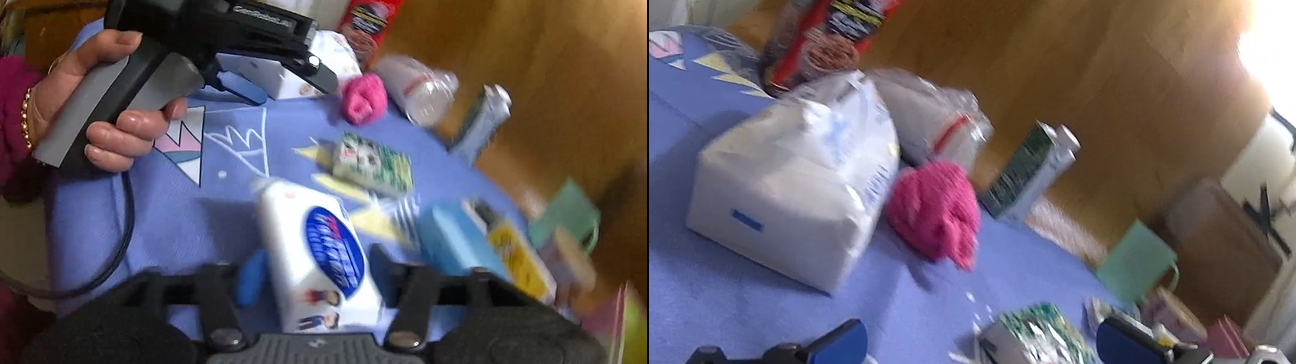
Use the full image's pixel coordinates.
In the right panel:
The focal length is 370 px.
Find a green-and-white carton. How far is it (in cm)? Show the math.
Pixel: (1027, 170)
Opposite edges: (1011, 157), (1048, 187)
Size in the image = √((1048 − 1011)² + (187 − 157)²) = 48 px
Real size ≈ 5.5 cm
Distance = focal length × real size / size in the image = 370 × 5.5 / 48 = 42.4 cm
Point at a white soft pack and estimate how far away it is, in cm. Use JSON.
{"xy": [794, 187], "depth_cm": 13.3}
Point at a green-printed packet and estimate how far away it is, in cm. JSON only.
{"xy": [1040, 349], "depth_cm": 20.5}
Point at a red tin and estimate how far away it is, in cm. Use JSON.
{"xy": [840, 11], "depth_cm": 28.1}
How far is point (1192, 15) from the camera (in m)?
0.40
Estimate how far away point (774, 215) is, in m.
0.13
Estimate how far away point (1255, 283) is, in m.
0.58
